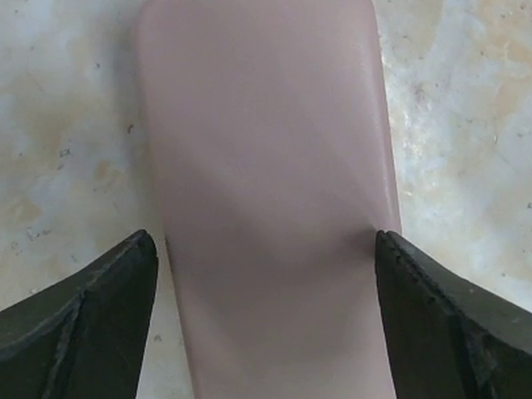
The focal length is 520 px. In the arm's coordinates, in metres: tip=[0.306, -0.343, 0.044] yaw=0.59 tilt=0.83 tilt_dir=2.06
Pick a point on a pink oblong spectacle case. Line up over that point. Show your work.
Pink oblong spectacle case: pixel (263, 66)
Where the gripper would land: (266, 246)
Gap right in the image ~ 0.000 m
Gap up in the image ~ 0.050 m
Image right, in the arm's axes = (cos(yaw), sin(yaw)) = (cos(0.59), sin(0.59)) = (0.831, 0.556)
Image up, in the arm's axes = (-sin(yaw), cos(yaw)) = (-0.556, 0.831)
Move = gap right * image right + gap up * image up = 0.000 * (0.831, 0.556) + 0.050 * (-0.556, 0.831) = (-0.028, 0.042) m
New position = tip + move = (0.306, -0.343) + (-0.028, 0.042) = (0.278, -0.301) m
Length of the move = sqrt((-0.028)**2 + 0.042**2) = 0.050 m
Lined up before the move (within 0.02 m)? 0.050 >= 0.02, so no
